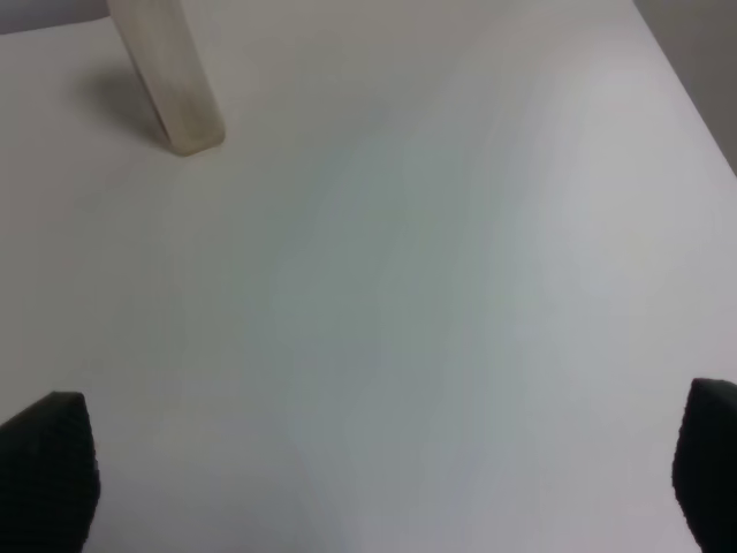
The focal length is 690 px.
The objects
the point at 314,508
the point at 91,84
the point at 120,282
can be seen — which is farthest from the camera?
the point at 91,84

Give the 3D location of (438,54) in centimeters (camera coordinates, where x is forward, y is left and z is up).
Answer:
(55.5, -5.8, 18.0)

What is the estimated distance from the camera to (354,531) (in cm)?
32.9

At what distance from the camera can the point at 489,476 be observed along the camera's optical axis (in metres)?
0.341

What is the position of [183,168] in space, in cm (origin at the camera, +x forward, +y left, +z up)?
(49.2, 12.9, 7.9)

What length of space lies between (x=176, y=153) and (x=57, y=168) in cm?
8.5

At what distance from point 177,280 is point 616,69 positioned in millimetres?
358

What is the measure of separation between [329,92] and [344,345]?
9.07 inches

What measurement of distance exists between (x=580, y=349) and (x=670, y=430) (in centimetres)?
6.0

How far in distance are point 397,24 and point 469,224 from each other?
23.0 centimetres

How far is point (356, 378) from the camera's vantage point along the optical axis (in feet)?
1.244

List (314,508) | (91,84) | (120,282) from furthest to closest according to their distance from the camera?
(91,84), (120,282), (314,508)

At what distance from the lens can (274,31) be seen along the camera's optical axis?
1.934 feet

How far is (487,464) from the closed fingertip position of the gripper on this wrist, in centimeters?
24.0

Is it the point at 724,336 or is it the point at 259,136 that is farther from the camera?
the point at 259,136

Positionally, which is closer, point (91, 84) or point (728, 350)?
point (728, 350)

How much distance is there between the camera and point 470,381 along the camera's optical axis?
1.225 ft

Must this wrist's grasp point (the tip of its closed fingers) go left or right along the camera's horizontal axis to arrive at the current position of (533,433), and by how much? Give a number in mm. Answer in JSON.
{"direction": "right", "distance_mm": 80}

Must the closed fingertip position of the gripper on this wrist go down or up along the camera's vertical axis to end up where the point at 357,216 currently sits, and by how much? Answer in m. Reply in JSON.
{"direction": "up", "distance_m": 0.073}

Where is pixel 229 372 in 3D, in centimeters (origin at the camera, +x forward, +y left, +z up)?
(38.7, 7.6, -5.1)

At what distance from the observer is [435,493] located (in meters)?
0.338

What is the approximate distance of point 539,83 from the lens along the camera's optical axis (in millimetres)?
524

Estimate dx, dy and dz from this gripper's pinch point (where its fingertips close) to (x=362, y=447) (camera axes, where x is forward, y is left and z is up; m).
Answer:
(0.234, 0.007, -0.054)

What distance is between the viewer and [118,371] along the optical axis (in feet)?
1.287

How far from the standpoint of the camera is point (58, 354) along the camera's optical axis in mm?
402

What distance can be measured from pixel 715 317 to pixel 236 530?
280 mm

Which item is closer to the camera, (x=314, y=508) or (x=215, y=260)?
(x=314, y=508)
